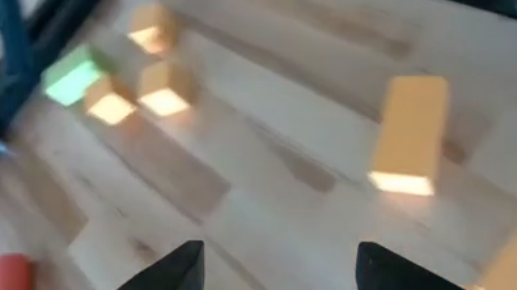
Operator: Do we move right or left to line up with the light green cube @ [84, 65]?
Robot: left
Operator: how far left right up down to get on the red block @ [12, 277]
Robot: left by 21.3 cm, down by 13.9 cm
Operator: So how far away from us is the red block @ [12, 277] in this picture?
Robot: 36.0 cm
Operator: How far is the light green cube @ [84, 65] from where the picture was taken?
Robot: 41.2 cm
